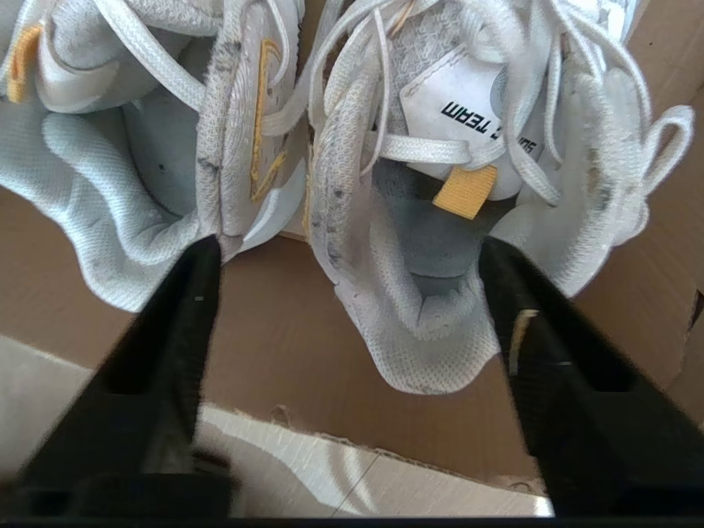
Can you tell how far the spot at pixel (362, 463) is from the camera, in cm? 36.2 centimeters
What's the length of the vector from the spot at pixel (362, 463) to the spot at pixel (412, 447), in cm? 22.5 centimeters
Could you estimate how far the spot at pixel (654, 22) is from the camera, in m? 0.186 meters
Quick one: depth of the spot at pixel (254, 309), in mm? 193 millimeters
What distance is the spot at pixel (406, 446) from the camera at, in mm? 157 millimeters
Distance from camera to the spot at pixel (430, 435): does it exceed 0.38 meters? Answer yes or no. no
